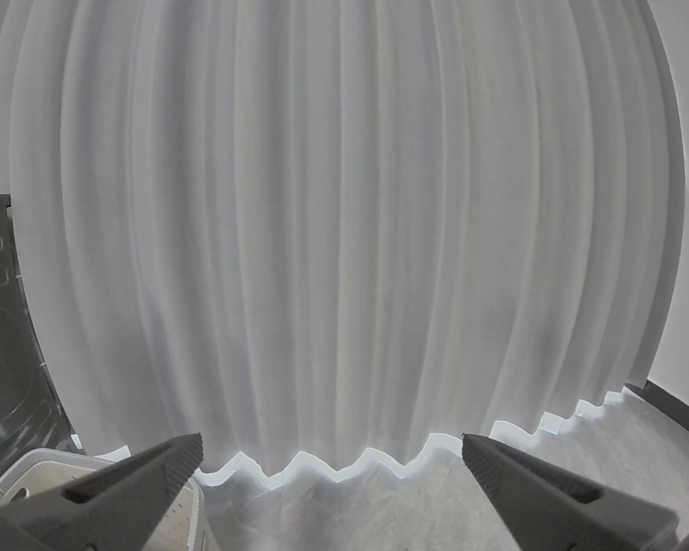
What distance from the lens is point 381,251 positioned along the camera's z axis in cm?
60.4

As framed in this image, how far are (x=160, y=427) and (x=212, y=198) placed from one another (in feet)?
2.228

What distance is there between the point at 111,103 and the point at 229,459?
100.0 centimetres

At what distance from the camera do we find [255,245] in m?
0.532

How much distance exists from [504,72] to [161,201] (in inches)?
33.08

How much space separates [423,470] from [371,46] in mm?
1102

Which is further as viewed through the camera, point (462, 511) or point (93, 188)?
point (462, 511)

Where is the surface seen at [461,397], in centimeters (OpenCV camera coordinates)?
(34.2, 34.5, 73.3)

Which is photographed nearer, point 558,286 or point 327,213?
point 327,213

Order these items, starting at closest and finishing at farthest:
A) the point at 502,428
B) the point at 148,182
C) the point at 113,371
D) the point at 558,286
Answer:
the point at 148,182 → the point at 113,371 → the point at 558,286 → the point at 502,428

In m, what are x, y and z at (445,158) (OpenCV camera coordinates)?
(0.210, -0.243, 0.547)

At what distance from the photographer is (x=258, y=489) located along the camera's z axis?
0.629 meters

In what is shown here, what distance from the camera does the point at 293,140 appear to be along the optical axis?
55.2 centimetres

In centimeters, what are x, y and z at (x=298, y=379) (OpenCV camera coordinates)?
(-10.8, 25.0, 63.8)

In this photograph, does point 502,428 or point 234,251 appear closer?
point 234,251

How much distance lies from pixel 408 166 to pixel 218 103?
0.425m

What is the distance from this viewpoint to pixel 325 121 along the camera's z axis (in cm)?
53.0

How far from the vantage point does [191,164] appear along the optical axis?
1.725 ft

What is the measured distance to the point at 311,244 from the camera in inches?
23.48

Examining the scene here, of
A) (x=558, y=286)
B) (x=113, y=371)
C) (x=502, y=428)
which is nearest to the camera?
(x=113, y=371)

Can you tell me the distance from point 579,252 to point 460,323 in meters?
0.419

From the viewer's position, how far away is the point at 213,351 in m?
0.606

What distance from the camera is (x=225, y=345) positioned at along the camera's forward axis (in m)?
0.610
